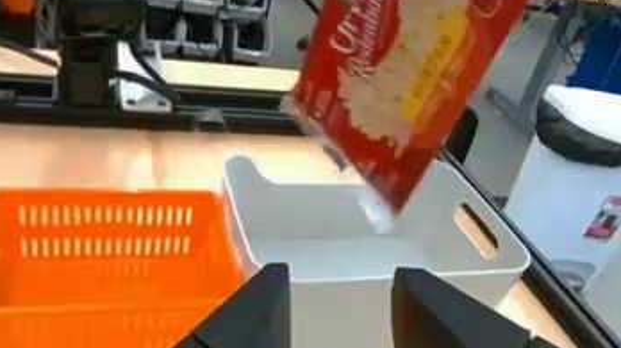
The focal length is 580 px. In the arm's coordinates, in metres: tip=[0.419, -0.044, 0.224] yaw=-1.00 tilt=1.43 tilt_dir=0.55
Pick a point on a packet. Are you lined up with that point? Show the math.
Packet: at (425, 33)
Where the gripper would land if lowered straight down: below the picture
Error right in the picture ≈ 0.050 m
Error up in the picture ≈ 0.166 m
Picture right, in the arm's axes = (cos(yaw), sin(yaw)) = (cos(-1.00), sin(-1.00)) = (0.540, -0.841)
Picture up, in the arm's axes = (-sin(yaw), cos(yaw)) = (0.841, 0.540)
Move = error right × picture right + error up × picture up = 0.050 × (0.540, -0.841) + 0.166 × (0.841, 0.540) = (0.167, 0.048) m
New position = tip + move = (0.419, -0.044) + (0.167, 0.048) = (0.586, 0.004) m
Length of the move = √(0.167² + 0.048²) = 0.174 m
Lined up (within 0.02 m)? 0.174 ≥ 0.02, so no
